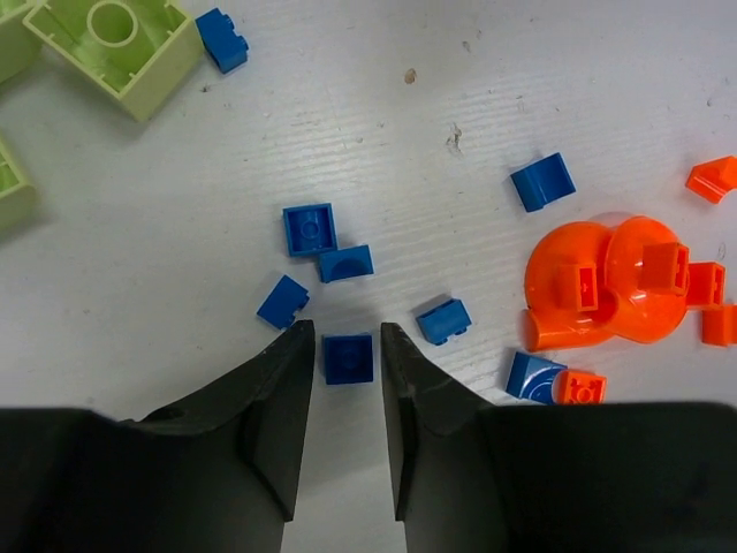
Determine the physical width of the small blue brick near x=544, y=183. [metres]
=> 0.019 metres
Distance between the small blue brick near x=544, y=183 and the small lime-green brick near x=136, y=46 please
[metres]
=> 0.138 metres
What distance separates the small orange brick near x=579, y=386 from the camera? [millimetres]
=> 169 millimetres
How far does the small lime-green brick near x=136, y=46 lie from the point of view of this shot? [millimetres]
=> 126 millimetres
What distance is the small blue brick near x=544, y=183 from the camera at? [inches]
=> 6.5 inches
